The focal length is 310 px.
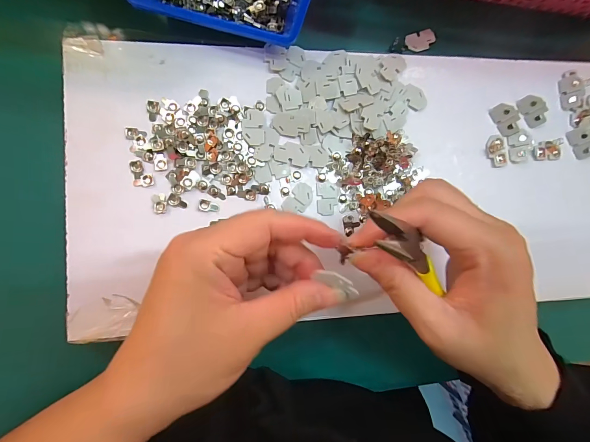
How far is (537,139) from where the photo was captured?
267mm

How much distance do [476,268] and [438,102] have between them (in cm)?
16.2

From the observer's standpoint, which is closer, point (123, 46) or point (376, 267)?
point (376, 267)

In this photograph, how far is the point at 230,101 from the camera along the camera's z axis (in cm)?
22.8

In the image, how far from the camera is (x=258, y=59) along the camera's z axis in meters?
0.234

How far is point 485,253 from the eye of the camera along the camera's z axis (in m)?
0.148

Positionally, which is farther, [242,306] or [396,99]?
[396,99]

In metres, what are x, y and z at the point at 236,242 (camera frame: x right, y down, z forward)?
(-0.028, 0.010, 0.148)

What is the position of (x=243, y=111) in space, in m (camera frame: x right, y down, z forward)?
(-0.038, -0.080, 0.228)

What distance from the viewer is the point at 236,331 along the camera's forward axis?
0.147 metres

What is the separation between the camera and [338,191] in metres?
0.239

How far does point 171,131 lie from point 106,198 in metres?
0.064

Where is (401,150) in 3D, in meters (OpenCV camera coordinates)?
(0.082, -0.054, 0.242)

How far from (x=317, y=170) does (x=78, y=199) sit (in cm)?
16.8

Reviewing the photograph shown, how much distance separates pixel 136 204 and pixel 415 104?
22.5 cm

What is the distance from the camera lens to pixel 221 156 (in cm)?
22.6

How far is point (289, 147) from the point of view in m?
0.234

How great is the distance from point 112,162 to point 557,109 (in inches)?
14.33

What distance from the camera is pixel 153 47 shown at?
22.3 cm

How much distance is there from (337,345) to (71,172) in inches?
9.45
